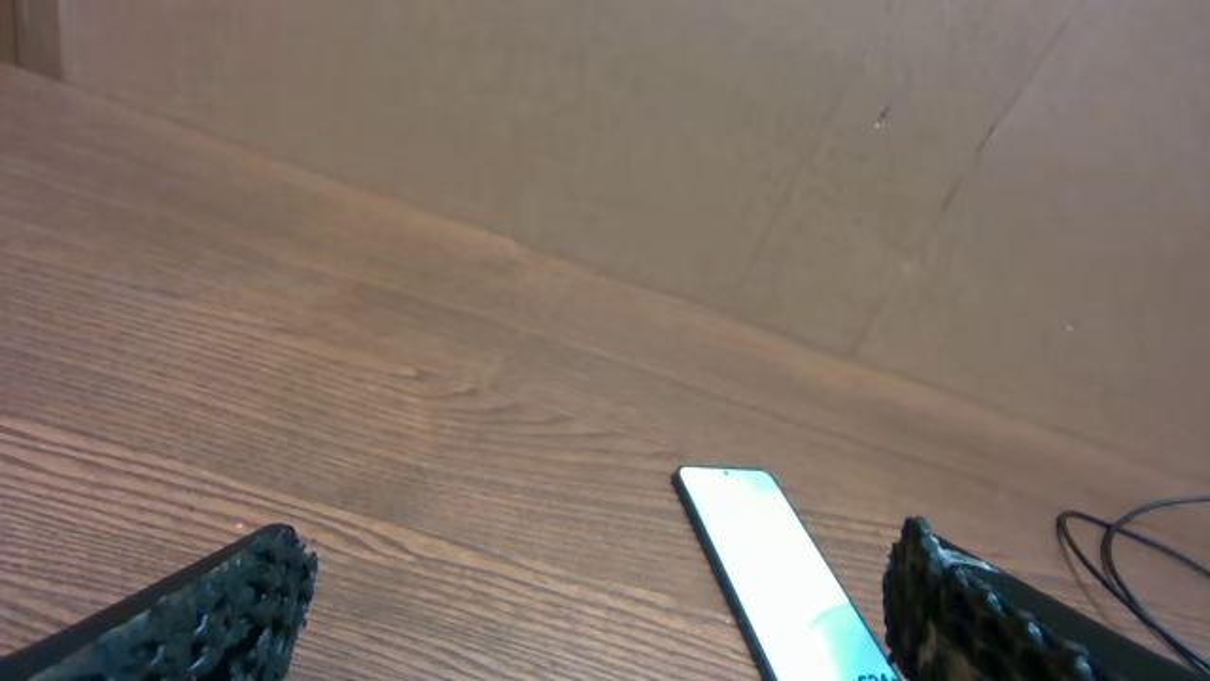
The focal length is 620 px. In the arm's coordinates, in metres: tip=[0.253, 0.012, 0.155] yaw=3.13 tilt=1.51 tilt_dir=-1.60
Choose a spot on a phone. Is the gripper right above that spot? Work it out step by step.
Phone: at (800, 621)
Going straight down, the gripper lands: below the picture
Error right in the picture ≈ 0.167 m
Error up in the picture ≈ 0.138 m
Picture right, in the arm's axes = (cos(yaw), sin(yaw)) = (cos(3.13), sin(3.13)) = (-1.000, 0.012)
Picture up, in the arm's axes = (-sin(yaw), cos(yaw)) = (-0.012, -1.000)
Move = error right × picture right + error up × picture up = 0.167 × (-1.000, 0.012) + 0.138 × (-0.012, -1.000) = (-0.169, -0.136) m
Goal = tip + move = (0.253, 0.012) + (-0.169, -0.136) = (0.084, -0.124) m
Distance to move = √((-0.169)² + (-0.136)²) = 0.217 m
Lined up (within 0.02 m)? 0.217 ≥ 0.02, so no
